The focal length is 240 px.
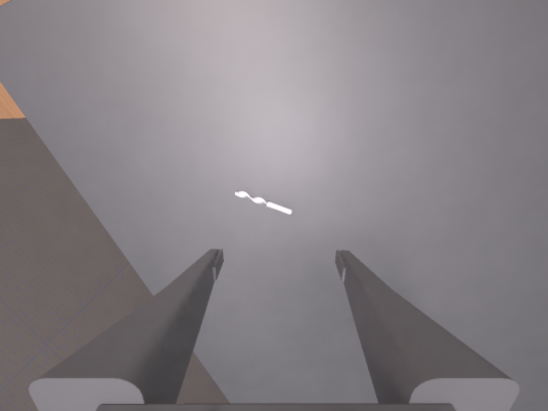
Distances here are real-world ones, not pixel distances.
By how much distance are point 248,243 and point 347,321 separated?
0.194 meters

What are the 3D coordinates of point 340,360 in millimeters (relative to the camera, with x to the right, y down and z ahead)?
(110, 251, 400)

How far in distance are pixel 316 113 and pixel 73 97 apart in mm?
259

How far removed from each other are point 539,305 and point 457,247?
0.171 m

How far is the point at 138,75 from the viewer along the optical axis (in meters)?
0.252

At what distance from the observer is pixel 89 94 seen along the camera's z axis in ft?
0.861

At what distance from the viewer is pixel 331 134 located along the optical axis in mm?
265

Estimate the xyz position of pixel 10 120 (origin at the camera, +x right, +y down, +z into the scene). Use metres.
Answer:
(-0.573, -0.188, 0.554)

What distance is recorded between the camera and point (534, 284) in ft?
1.075

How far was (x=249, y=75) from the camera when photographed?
247 mm

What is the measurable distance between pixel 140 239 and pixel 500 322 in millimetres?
530

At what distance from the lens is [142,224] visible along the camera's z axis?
1.050 ft

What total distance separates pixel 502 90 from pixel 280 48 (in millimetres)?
233

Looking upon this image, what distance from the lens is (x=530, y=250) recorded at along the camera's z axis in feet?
1.010

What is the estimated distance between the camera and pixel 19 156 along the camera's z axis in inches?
21.57

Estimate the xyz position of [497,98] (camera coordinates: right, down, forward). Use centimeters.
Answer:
(23.4, -11.2, 24.2)

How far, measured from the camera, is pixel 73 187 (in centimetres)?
64.0
